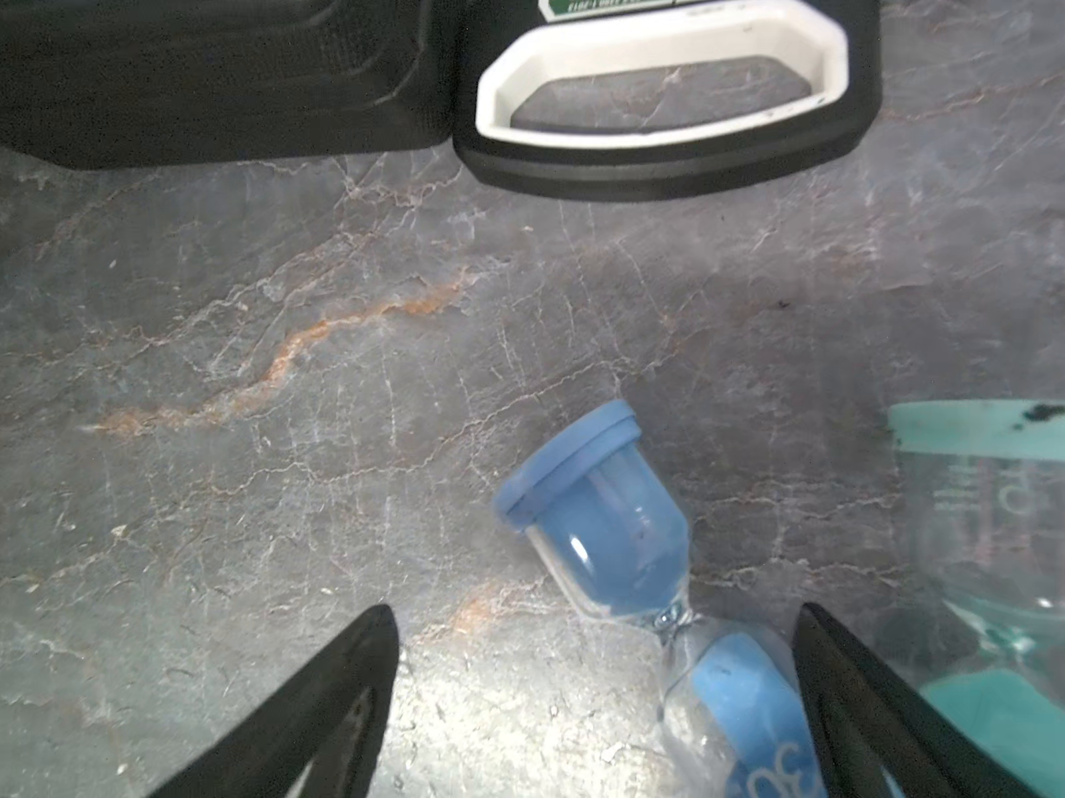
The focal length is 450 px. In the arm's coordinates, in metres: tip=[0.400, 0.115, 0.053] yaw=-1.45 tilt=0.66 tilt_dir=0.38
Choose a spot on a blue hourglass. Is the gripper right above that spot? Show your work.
Blue hourglass: at (605, 525)
Spot straight below the gripper: (611, 619)
Gap right in the picture ≈ 0.000 m
Gap up in the picture ≈ 0.022 m
Picture right, in the arm's axes = (cos(yaw), sin(yaw)) = (cos(-1.45), sin(-1.45)) = (0.121, -0.993)
Picture up, in the arm's axes = (-sin(yaw), cos(yaw)) = (0.993, 0.121)
Move = gap right × picture right + gap up × picture up = 0.000 × (0.121, -0.993) + 0.022 × (0.993, 0.121) = (0.022, 0.003) m
Goal = tip + move = (0.400, 0.115) + (0.022, 0.003) = (0.422, 0.118) m
Length of the move = √(0.022² + 0.003²) = 0.022 m
Lined up (within 0.02 m)? 0.022 ≥ 0.02, so no
